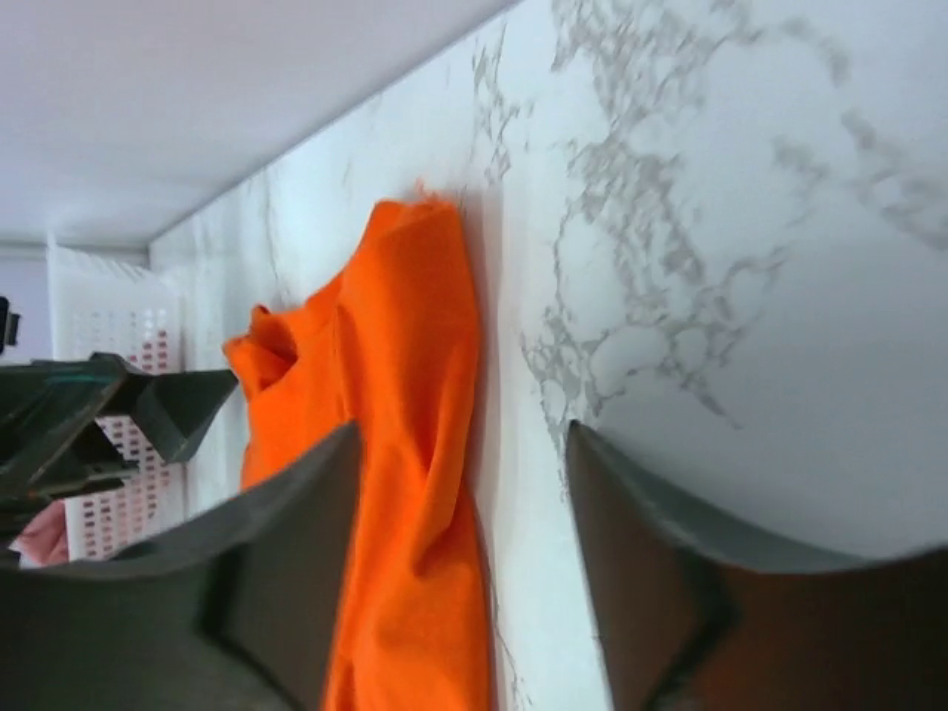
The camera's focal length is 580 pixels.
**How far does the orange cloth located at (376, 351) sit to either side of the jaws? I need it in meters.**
For the fingers to line up with the orange cloth, the hand should shift 0.028 m left.

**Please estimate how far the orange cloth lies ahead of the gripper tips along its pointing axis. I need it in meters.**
Along the gripper's pointing direction, the orange cloth lies ahead of the fingertips by 0.042 m.

